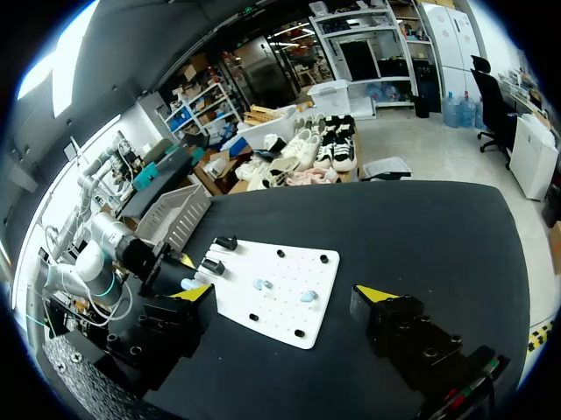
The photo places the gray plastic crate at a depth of 65.3cm.
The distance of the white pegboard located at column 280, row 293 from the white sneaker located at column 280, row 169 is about 65.1cm.
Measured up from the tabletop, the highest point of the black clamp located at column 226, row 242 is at 3.7cm.
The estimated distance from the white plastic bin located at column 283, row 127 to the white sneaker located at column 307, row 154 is 32.7cm.
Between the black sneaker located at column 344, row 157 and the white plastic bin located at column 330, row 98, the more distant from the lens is the white plastic bin.
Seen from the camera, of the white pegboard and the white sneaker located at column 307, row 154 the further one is the white sneaker.
